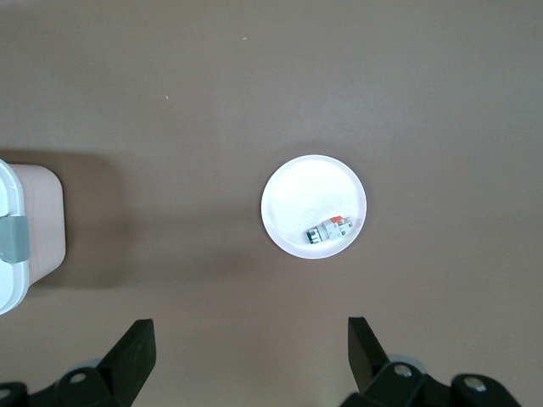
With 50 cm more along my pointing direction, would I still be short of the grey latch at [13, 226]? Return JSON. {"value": false}
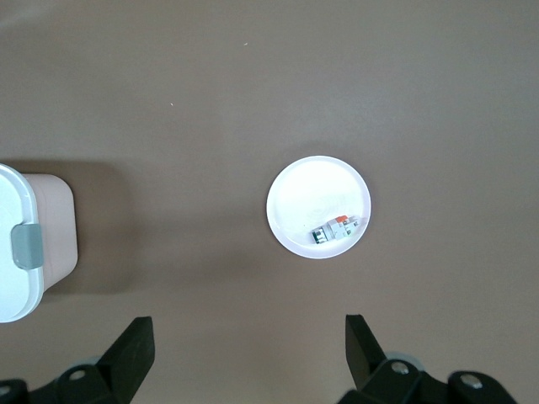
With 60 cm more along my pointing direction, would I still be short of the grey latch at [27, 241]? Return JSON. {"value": false}
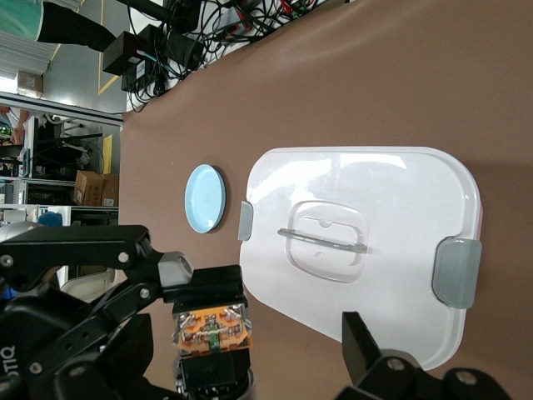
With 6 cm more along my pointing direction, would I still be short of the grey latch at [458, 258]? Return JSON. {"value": true}
